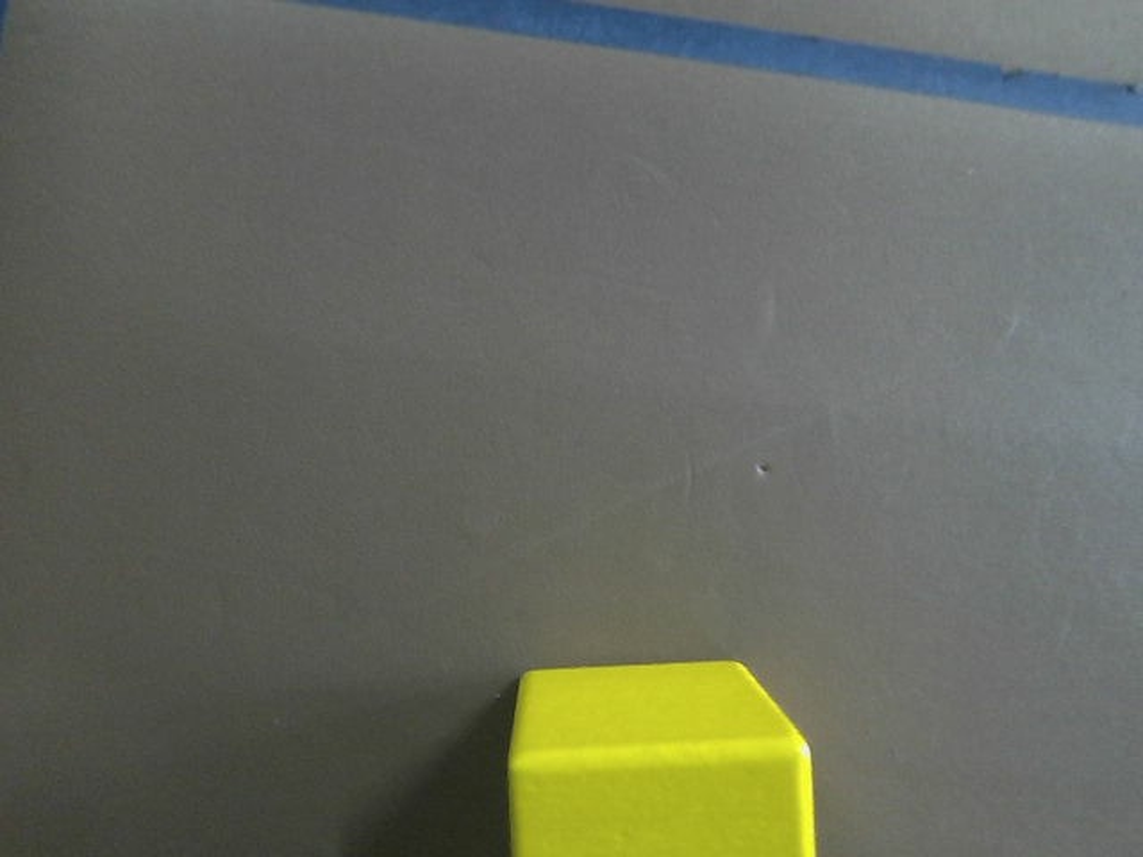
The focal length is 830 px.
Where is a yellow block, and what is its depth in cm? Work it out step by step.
Location: (656, 759)
Endpoints: (509, 759), (809, 759)
Apparent size = 809 - 509 = 300 px
Actual size ~ 4.9 cm
Depth = focal length * actual size / apparent size = 830 * 4.9 / 300 = 13.6 cm
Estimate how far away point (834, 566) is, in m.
0.188
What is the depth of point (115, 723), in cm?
18.2
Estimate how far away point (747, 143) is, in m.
0.191
